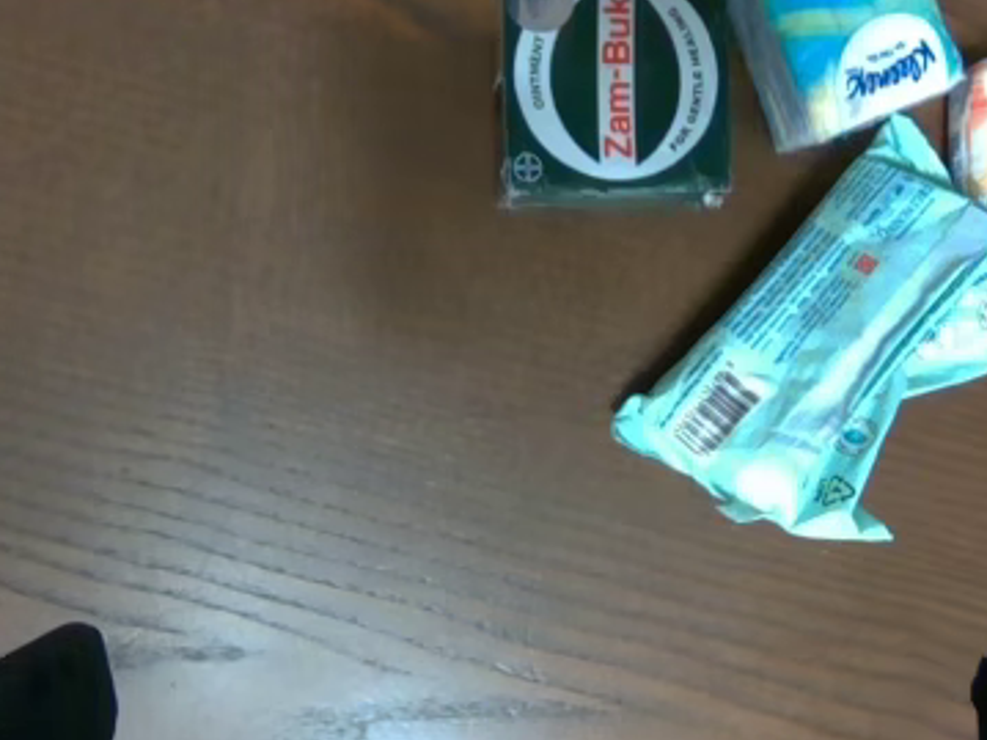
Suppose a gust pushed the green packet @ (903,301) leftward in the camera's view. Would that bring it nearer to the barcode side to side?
yes
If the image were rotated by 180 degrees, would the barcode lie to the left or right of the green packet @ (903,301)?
right
